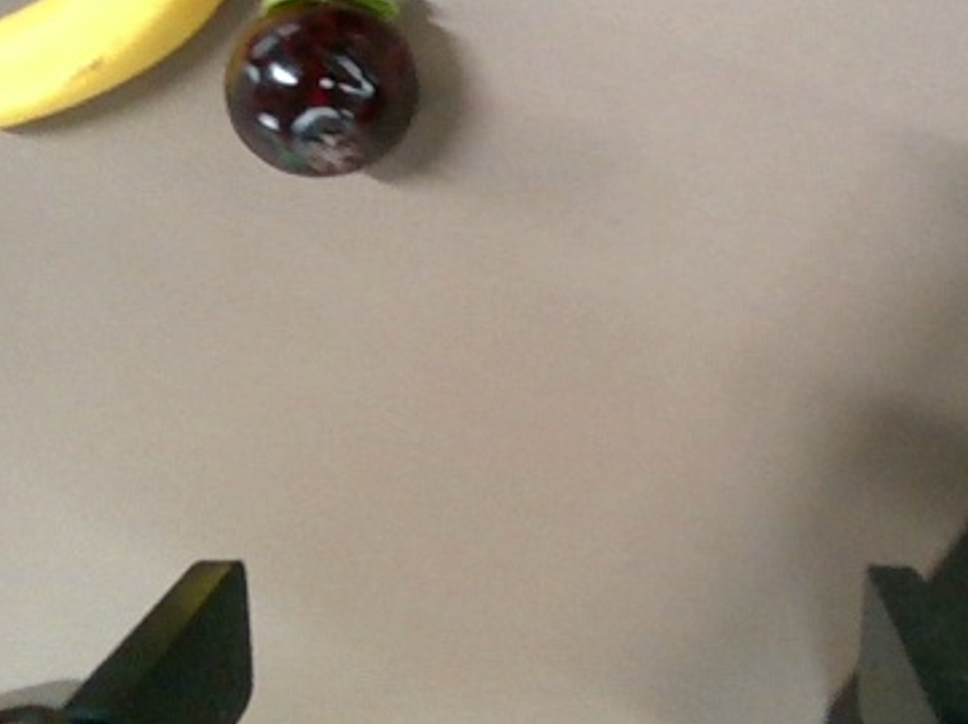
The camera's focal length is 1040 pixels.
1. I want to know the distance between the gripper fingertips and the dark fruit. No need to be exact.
205 millimetres
